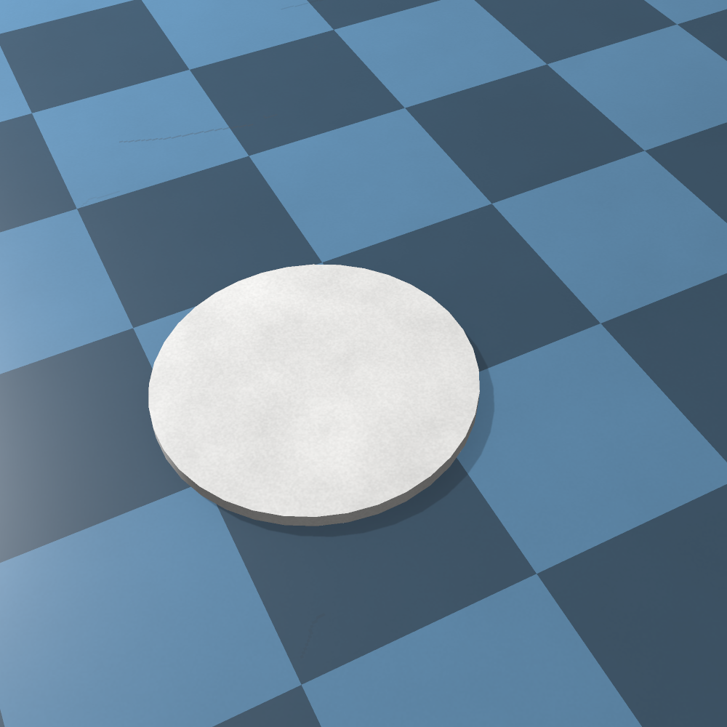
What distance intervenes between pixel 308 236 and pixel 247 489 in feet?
0.319

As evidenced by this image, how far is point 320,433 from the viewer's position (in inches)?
10.04

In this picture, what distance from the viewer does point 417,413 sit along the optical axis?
0.849ft

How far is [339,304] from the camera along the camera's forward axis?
0.285m

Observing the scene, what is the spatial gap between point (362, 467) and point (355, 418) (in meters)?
0.016

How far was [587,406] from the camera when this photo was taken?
0.867ft

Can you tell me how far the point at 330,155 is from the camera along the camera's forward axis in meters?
0.338

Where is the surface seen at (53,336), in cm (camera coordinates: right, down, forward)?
(-8.8, -0.7, 28.5)

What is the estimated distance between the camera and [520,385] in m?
0.269

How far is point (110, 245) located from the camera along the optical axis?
310mm

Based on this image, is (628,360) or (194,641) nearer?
(194,641)

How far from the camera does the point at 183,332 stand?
0.917 feet

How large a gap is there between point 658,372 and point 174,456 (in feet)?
0.425

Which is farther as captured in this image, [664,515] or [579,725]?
[664,515]

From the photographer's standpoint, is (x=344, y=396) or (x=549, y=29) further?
(x=549, y=29)

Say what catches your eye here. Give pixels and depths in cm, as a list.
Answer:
- coaster (314, 395): 26.4 cm

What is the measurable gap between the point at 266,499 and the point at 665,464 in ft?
0.326

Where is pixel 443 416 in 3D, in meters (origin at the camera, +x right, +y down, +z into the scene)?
(0.021, 0.014, 0.258)
